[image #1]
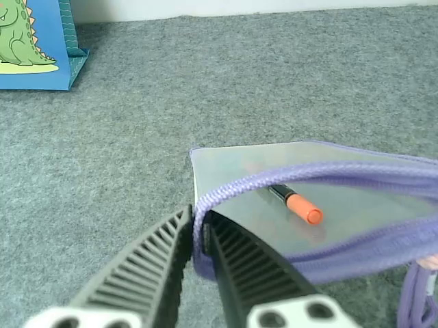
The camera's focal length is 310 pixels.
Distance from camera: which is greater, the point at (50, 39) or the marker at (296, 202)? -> The point at (50, 39).
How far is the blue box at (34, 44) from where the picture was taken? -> 377 millimeters.
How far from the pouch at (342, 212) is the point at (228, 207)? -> 105 millimeters.
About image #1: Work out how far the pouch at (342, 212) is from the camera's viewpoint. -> 282 millimeters.
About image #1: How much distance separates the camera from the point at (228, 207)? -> 271 millimeters.
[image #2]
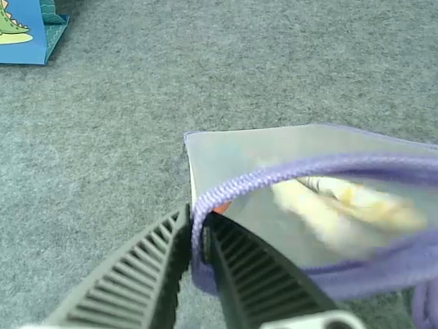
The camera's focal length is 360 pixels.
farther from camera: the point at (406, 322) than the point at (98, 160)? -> No.
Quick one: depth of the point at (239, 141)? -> 313 millimeters.
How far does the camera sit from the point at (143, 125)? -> 342 millimeters.
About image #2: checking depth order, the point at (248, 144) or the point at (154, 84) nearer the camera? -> The point at (248, 144).
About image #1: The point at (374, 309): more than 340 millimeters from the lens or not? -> No.
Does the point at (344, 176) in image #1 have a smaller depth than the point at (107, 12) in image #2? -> Yes.
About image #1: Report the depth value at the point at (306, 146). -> 321 millimeters.
